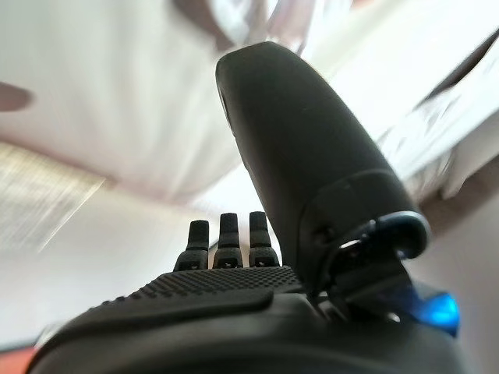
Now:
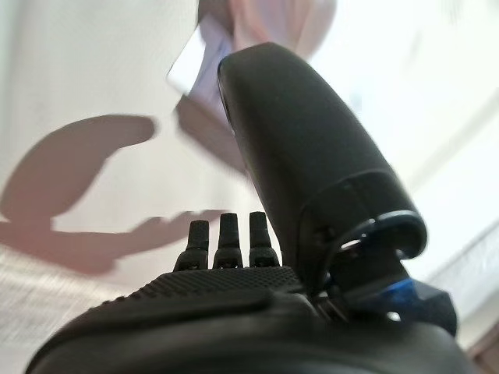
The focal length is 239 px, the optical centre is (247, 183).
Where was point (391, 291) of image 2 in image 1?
on the gripper
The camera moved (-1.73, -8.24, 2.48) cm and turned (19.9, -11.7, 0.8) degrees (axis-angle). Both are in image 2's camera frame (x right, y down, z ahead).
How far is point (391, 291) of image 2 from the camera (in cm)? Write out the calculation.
In image 1: it moves with the camera, so can't triangulate
Depth ≈ 4.9 cm
